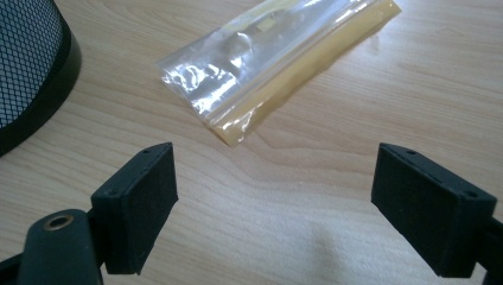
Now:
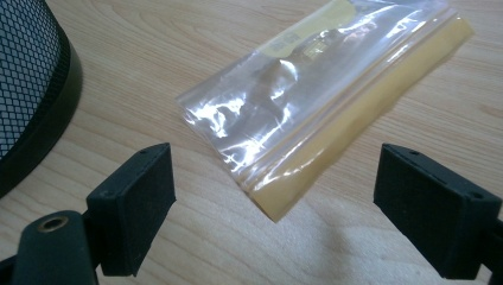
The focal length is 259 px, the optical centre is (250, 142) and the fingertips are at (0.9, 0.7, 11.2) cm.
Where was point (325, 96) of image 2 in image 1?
[273, 59]
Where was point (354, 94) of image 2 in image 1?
[296, 56]
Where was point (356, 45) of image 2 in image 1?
[300, 21]
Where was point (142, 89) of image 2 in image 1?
[130, 63]
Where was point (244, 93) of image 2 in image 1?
[209, 58]
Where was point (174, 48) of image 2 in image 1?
[156, 31]
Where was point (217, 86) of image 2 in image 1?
[188, 53]
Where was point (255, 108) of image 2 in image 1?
[218, 69]
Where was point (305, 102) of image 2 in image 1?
[257, 64]
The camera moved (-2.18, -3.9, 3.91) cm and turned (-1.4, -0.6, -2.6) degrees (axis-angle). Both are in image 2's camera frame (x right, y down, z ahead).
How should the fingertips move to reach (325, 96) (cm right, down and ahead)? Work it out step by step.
Same point in image 1: (273, 59)
Lens distortion: small
With the camera's turn undone = (273, 59) rotated by (1.4, 0.6, 2.6) degrees = (280, 53)
Shift in x = 280 - 325 = -45 px
Pixels from centre = 280 - 250 = 30 px
Depth = (focal length * move right - pixels from centre * move ahead) / shift = (259 * (-2.18) - 30 * 3.91) / (-45) = (-564.62 - 117.3) / (-45) = -681.92 / (-45) = 15.2 cm
Right of the camera = (x - centre x) * depth / focal length = (325 - 250) * 15.2 / 259 = 4.4 cm
Down from the camera = (y - centre y) * depth / focal length = (96 - 142) * 15.2 / 259 = -2.7 cm
From the fingertips = (right, down, depth) - fingertips = (4.4, -2.7, 15.2) - (0.9, 0.7, 11.2) = (3.5, -3.4, 4.0) cm
Between the fingers? no
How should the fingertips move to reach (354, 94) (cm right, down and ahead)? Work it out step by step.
Same point in image 1: (296, 56)
Lens distortion: small
With the camera's turn undone = (296, 56) rotated by (1.4, 0.6, 2.6) degrees = (303, 51)
Shift in x = 303 - 354 = -51 px
Pixels from centre = 303 - 250 = 53 px
Depth = (focal length * move right - pixels from centre * move ahead) / shift = (259 * (-2.18) - 53 * 3.91) / (-51) = (-564.62 - 207.23) / (-51) = -771.85 / (-51) = 15.1 cm
Right of the camera = (x - centre x) * depth / focal length = (354 - 250) * 15.1 / 259 = 6.1 cm
Down from the camera = (y - centre y) * depth / focal length = (94 - 142) * 15.1 / 259 = -2.8 cm
From the fingertips = (right, down, depth) - fingertips = (6.1, -2.8, 15.1) - (0.9, 0.7, 11.2) = (5.2, -3.5, 3.9) cm
Between the fingers? no
